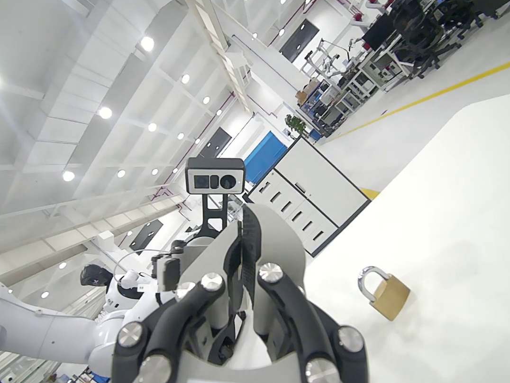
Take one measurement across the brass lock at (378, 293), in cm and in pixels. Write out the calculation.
True span ≈ 4.4 cm
Edge pixels: (370, 304), (393, 275)
Span in pixels = √((393 − 370)² + (304 − 275)²) = 37 px
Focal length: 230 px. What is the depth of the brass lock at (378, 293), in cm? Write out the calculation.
Distance from the camera = focal length × true span / span in pixels = 230 × 4.4 / 37 = 27.4 cm
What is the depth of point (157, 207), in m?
6.34
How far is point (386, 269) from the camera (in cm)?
32.1
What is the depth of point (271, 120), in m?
6.12
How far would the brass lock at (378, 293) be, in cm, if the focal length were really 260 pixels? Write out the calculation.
Distance from the camera = focal length × true span / span in pixels = 260 × 4.4 / 37 = 30.9 cm
